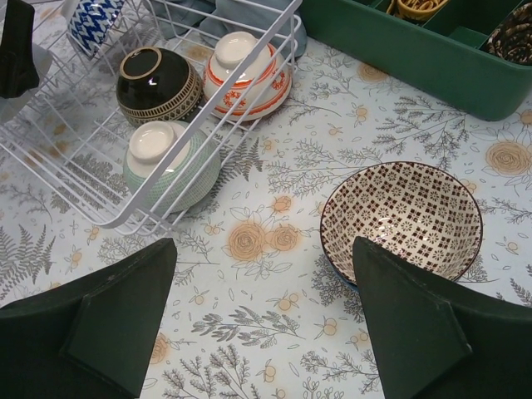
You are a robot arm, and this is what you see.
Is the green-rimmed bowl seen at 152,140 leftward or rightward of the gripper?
Left.

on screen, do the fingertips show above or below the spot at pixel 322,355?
Above.

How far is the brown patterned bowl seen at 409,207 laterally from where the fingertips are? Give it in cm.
13.0 cm right.

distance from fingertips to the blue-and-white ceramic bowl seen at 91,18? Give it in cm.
44.4 cm.

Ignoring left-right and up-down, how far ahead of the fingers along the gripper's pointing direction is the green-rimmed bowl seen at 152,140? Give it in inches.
7.1 in.

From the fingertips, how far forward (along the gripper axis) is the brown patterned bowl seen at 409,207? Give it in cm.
10.5 cm.

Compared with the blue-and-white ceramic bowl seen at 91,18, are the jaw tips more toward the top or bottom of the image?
Bottom.

